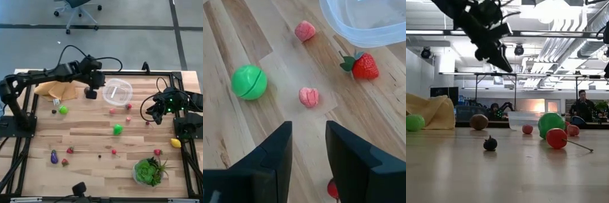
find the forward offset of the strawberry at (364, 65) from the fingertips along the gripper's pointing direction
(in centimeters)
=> 13.7 centimeters more.
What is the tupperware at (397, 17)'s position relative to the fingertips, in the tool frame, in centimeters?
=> 13.2 centimeters to the right, 6.4 centimeters up and 19.1 centimeters forward in the hand's frame.
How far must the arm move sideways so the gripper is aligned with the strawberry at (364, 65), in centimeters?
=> Roughly 7.5 centimeters to the right.
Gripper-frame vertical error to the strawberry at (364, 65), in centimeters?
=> Looks like 0.8 centimeters up.
